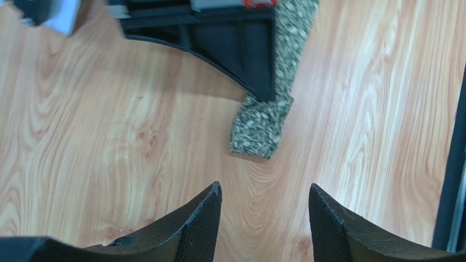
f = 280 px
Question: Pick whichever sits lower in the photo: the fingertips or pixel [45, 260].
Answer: pixel [45, 260]

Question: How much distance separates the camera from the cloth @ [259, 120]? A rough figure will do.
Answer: approximately 0.24 m

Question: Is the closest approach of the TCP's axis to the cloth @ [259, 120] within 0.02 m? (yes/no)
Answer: no

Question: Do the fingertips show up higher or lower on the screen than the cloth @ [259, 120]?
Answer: lower

